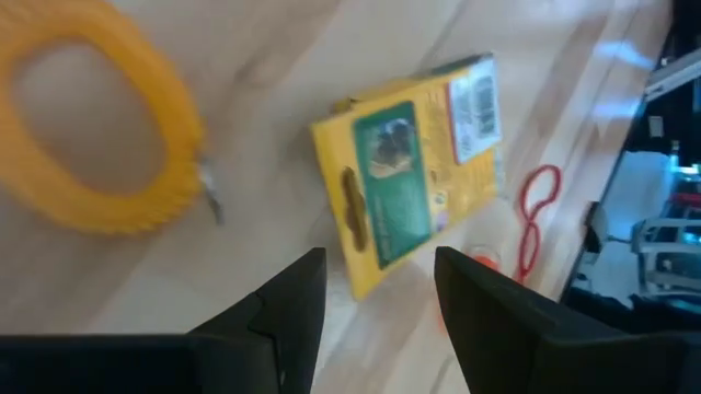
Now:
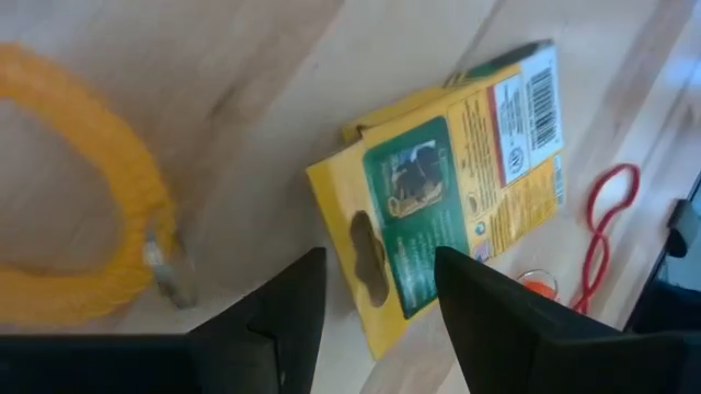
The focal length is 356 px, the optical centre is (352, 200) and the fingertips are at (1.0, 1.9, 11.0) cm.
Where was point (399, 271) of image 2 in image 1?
[377, 226]
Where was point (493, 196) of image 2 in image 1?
[449, 172]
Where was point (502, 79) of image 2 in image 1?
[456, 78]
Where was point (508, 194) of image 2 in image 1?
[460, 172]
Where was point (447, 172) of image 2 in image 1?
[414, 146]
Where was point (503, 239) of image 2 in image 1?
[457, 210]
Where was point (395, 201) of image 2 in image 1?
[375, 164]
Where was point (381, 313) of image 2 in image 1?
[362, 259]
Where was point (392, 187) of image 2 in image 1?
[372, 152]
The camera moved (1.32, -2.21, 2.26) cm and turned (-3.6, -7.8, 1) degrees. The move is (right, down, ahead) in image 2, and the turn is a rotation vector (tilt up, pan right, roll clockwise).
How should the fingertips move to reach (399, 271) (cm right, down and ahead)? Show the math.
Match in image 1: (377, 226)
Lens distortion: small
With the camera's turn undone = (377, 226) rotated by (3.6, 7.8, -1) degrees = (427, 203)
Parallax in y = 203 - 271 = -68 px
Pixels from centre = 203 - 200 = 3 px
Depth = (focal length × move down - pixels from centre × move ahead) / parallax = (356 × (-2.21) - 3 × 2.26) / (-68) = (-786.76 - 6.78) / (-68) = -793.54 / (-68) = 11.7 cm
Right of the camera = (x - centre x) × depth / focal length = (399 - 352) × 11.7 / 356 = 1.5 cm
Down from the camera = (y - centre y) × depth / focal length = (271 - 200) × 11.7 / 356 = 2.3 cm
Offset = (right, down, depth) - fingertips = (1.5, 2.3, 11.7) - (1.0, 1.9, 11.0) = (0.5, 0.4, 0.7) cm
Between the fingers? maybe
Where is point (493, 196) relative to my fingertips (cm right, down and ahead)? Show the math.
Match in image 1: (449, 172)
Lens distortion: small
With the camera's turn undone = (449, 172) rotated by (3.6, 7.8, -1) degrees = (504, 145)
Parallax in y = 145 - 196 = -51 px
Pixels from centre = 145 - 200 = -55 px
Depth = (focal length × move down - pixels from centre × move ahead) / parallax = (356 × (-2.21) - (-55) × 2.26) / (-51) = (-786.76 - (-124.3)) / (-51) = -662.46 / (-51) = 13.0 cm
Right of the camera = (x - centre x) × depth / focal length = (493 - 352) × 13.0 / 356 = 5.1 cm
Down from the camera = (y - centre y) × depth / focal length = (196 - 200) × 13.0 / 356 = -0.1 cm
Offset = (right, down, depth) - fingertips = (5.1, -0.1, 13.0) - (1.0, 1.9, 11.0) = (4.1, -2.0, 2.0) cm
Between the fingers? no
